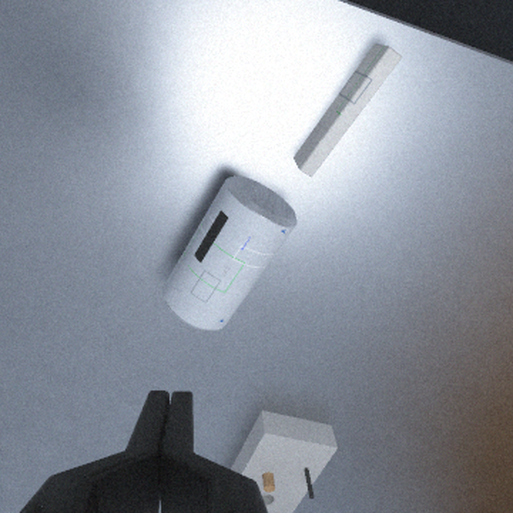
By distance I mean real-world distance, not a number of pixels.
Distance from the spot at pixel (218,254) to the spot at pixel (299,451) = 296 millimeters
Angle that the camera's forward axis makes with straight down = 30°
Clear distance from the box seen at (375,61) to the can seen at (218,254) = 30 millimeters
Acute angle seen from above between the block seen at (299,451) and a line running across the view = 70°
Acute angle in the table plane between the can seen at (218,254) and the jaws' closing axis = 62°
